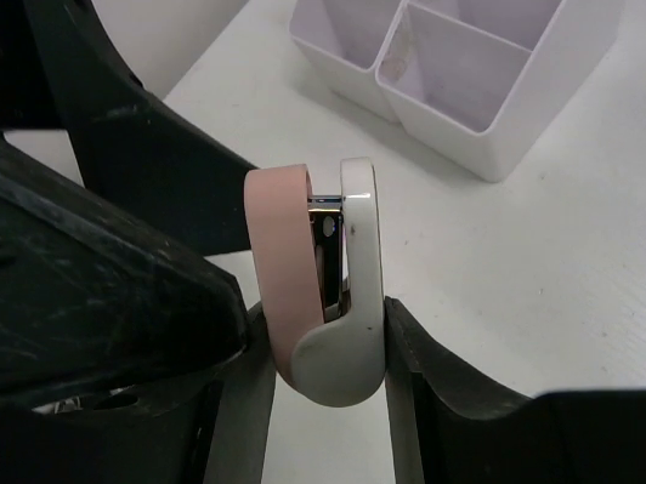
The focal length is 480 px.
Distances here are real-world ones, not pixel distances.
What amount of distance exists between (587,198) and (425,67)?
0.474 ft

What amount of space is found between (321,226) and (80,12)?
115 mm

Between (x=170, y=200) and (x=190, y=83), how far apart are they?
0.388 m

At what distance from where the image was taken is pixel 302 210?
0.116 m

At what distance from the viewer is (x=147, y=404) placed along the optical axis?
2.87 inches

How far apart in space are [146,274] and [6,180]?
2.3cm

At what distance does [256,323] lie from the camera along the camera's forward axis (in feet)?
0.396

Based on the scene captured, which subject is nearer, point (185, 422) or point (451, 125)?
point (185, 422)

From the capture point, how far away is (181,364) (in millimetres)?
84

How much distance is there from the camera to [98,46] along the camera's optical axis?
0.159 meters

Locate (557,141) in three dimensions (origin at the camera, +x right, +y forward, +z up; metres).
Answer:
(0.162, 0.322, 0.070)

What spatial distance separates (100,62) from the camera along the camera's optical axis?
0.155m

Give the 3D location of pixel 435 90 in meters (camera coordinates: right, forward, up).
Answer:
(0.086, 0.362, 0.116)

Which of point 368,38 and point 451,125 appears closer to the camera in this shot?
point 451,125

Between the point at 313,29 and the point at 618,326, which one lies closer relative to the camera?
the point at 618,326

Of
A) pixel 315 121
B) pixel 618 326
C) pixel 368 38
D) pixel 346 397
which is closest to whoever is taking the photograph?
pixel 346 397

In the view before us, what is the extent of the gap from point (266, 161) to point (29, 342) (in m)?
0.363

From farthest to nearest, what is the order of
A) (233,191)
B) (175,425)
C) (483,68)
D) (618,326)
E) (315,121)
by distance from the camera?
(315,121) > (483,68) > (618,326) > (233,191) > (175,425)

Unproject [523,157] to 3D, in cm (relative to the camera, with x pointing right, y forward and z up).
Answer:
(14.1, 32.9, 6.0)

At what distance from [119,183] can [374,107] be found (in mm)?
256

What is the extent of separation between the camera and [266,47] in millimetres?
478

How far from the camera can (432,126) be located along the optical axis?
1.035 ft

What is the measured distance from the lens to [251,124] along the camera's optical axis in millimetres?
453
